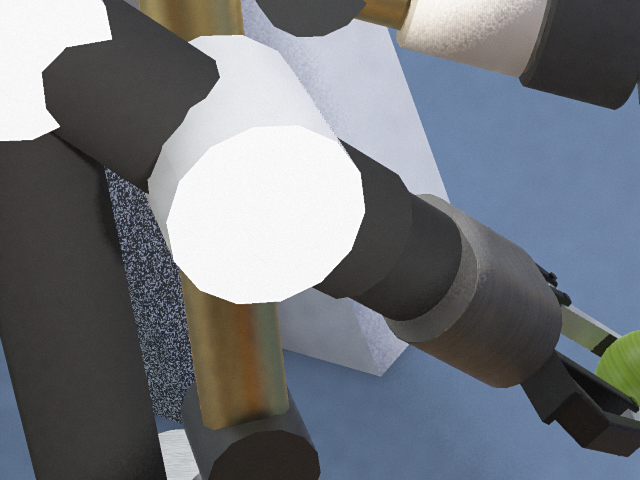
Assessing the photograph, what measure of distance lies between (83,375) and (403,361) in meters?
1.886

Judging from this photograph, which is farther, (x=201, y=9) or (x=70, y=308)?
(x=201, y=9)

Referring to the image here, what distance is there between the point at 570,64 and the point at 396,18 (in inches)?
4.17

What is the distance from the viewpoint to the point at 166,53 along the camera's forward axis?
685 millimetres

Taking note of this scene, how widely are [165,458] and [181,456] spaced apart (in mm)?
12

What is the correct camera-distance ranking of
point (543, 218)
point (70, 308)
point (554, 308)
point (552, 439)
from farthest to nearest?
point (543, 218), point (552, 439), point (554, 308), point (70, 308)

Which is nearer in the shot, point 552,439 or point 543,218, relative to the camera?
point 552,439

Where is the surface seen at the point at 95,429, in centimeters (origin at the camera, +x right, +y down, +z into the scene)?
(-9.5, 8.0, 77.8)

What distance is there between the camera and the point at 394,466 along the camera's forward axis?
2.468m

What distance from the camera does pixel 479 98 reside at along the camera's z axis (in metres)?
3.108

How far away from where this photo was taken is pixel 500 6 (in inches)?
42.16

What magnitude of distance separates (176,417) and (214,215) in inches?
80.14

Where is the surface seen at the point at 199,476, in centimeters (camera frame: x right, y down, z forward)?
(-8.3, 16.2, 126.2)

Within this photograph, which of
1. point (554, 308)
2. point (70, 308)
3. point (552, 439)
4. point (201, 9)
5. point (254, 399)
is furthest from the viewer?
point (552, 439)

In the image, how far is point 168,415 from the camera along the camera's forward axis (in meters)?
2.689

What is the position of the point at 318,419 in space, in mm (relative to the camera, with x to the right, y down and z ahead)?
(-2, 253, 2594)

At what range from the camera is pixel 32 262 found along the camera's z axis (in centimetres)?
73.2

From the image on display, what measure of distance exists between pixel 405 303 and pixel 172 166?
0.447 ft

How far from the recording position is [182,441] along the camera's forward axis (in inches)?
50.99

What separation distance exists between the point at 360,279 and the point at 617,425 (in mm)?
144

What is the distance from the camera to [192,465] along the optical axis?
1271 mm

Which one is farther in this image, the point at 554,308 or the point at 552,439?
the point at 552,439

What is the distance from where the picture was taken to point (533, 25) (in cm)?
107.3
